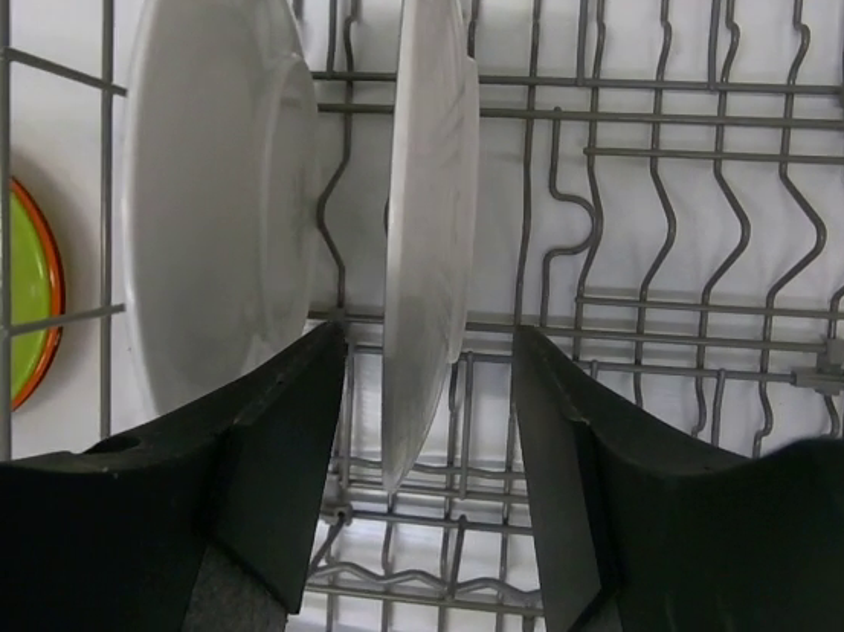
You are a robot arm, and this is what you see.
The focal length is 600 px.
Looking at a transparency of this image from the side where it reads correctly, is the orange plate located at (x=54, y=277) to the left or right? left
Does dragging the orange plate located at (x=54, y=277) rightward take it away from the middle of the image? no
